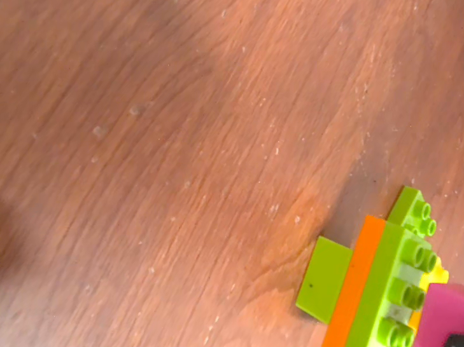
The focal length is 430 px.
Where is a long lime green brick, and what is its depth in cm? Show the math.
Location: (391, 298)
Edge pixels: (365, 283), (422, 302)
Size in the image = √((422 − 365)² + (302 − 283)²) = 60 px
True size ≈ 2.6 cm
Distance from the camera = focal length × true size / size in the image = 430 × 2.6 / 60 = 18.6 cm
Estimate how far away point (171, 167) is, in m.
0.14
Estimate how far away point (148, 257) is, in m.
0.14
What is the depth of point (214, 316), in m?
0.16
